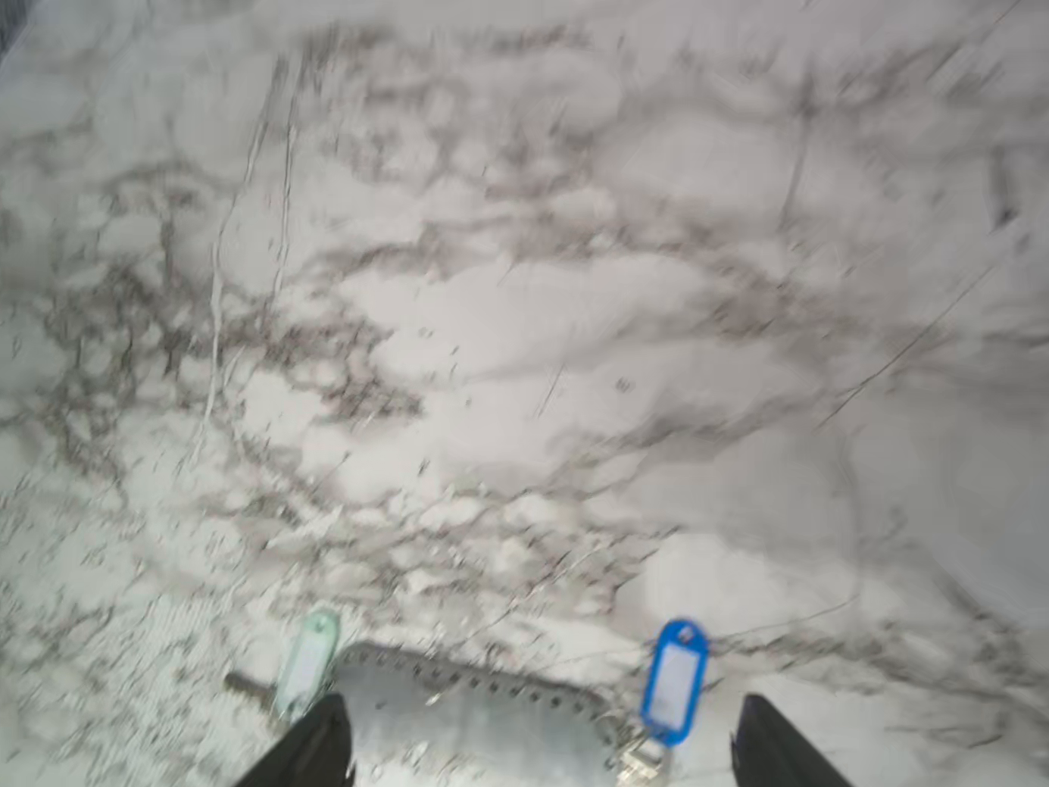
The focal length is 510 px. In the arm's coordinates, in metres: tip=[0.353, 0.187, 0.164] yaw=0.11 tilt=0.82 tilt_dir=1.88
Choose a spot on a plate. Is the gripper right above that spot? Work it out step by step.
Plate: pixel (472, 735)
Where the gripper would land: (611, 665)
Error right in the picture ≈ -0.066 m
Error up in the picture ≈ -0.028 m
Picture right, in the arm's axes = (cos(yaw), sin(yaw)) = (cos(0.11), sin(0.11)) = (0.994, 0.110)
Picture up, in the arm's axes = (-sin(yaw), cos(yaw)) = (-0.110, 0.994)
Move = error right * picture right + error up * picture up = -0.066 * (0.994, 0.110) + (-0.028) * (-0.110, 0.994) = (-0.063, -0.035) m
Target = tip + move = (0.353, 0.187) + (-0.063, -0.035) = (0.290, 0.152) m
Distance to move = sqrt((-0.063)^2 + (-0.035)^2) = 0.072 m
Lined up (within 0.02 m)? 0.072 >= 0.02, so no
